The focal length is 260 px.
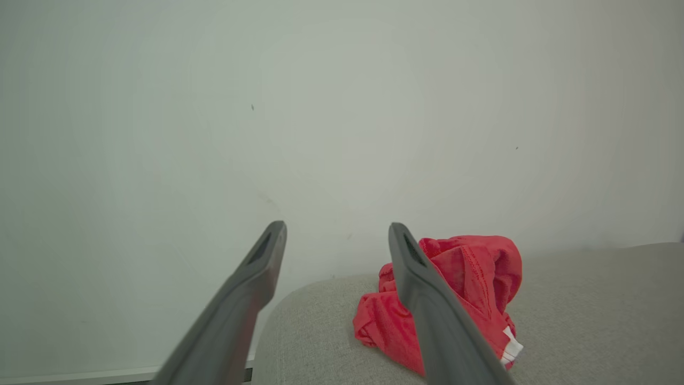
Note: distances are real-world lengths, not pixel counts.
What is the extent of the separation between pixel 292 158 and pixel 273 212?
10.8 cm

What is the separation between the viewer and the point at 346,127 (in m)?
0.481

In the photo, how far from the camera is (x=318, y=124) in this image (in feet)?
1.536

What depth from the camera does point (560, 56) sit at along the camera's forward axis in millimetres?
522

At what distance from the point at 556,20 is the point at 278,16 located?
53.9 cm

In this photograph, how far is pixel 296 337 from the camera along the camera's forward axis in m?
0.311

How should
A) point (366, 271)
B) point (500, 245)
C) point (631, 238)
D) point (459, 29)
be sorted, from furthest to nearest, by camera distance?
point (631, 238)
point (366, 271)
point (459, 29)
point (500, 245)

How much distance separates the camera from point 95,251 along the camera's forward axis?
1.478 ft

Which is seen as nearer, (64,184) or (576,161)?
(64,184)

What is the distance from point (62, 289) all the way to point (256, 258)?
0.623 metres

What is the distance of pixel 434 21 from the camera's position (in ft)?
1.488

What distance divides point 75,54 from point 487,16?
0.683 m

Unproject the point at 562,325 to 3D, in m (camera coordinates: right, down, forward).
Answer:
(0.257, 0.133, 0.295)

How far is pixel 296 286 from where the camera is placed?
56.7 centimetres

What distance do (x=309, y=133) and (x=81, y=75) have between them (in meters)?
0.350

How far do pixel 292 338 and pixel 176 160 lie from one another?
346 mm

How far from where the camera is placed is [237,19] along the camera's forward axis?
1.290 ft

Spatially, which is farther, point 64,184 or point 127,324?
point 127,324

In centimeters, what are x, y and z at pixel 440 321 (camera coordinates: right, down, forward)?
(2.6, 2.9, 6.8)

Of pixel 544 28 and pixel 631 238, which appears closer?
pixel 544 28

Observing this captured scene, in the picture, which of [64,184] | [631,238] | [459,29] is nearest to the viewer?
[64,184]

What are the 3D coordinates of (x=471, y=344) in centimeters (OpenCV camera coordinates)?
(3.0, 3.1, 6.1)

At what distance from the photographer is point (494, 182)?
588 millimetres
